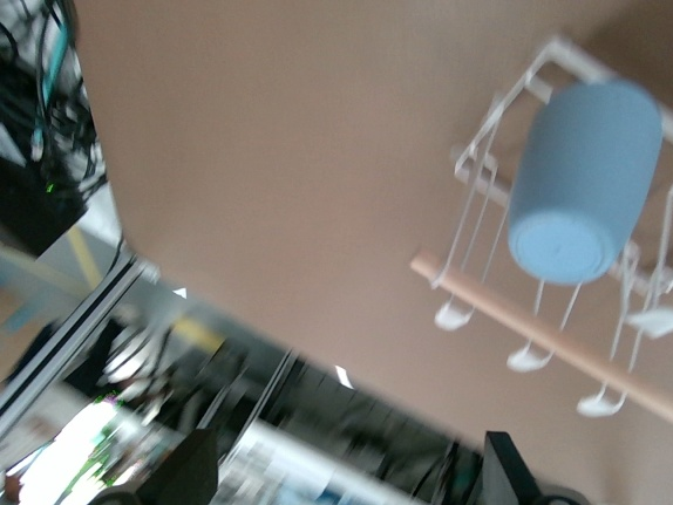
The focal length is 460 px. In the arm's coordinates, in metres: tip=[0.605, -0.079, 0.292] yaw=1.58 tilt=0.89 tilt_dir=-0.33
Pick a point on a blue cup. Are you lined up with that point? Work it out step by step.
Blue cup: at (583, 181)
Spot straight below the gripper: (515, 75)
Offset right in the image: about 0.055 m
Offset up in the image: about 0.026 m (measured parallel to the ground, though from here the point appears below the landing spot)
Image right, in the arm's axes = (cos(yaw), sin(yaw)) = (cos(1.58), sin(1.58)) = (-0.009, 1.000)
Image up, in the arm's axes = (-sin(yaw), cos(yaw)) = (-1.000, -0.009)
Move = offset right * image right + offset up * image up = 0.055 * (-0.009, 1.000) + 0.026 * (-1.000, -0.009) = (-0.026, 0.055) m
Target = tip + move = (0.605, -0.079) + (-0.026, 0.055) = (0.579, -0.024) m
Distance to move = sqrt((-0.026)^2 + 0.055^2) = 0.061 m
Lined up (within 0.02 m)? 0.061 >= 0.02, so no
